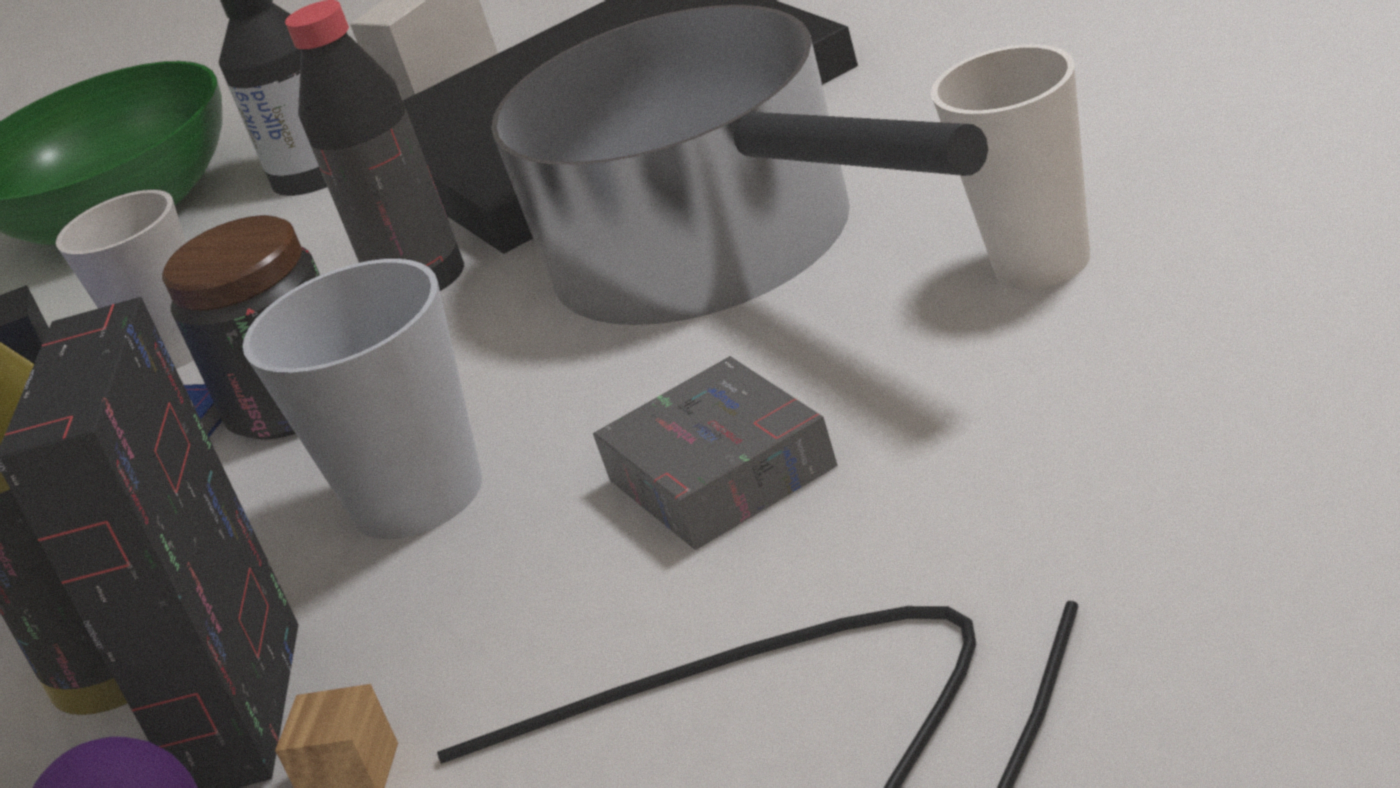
From the camera's point of view, is the bowl at <103, 139> or the cube at <337, 740> farther away?
Answer: bowl
What's farther from the viewpoint: pixel <399, 54> or the cup at <1023, 160>?
Answer: pixel <399, 54>
Estimate how far from the lens the pot at <707, 187> is. Measure in centimeters. Just the number.
Answer: 103.4
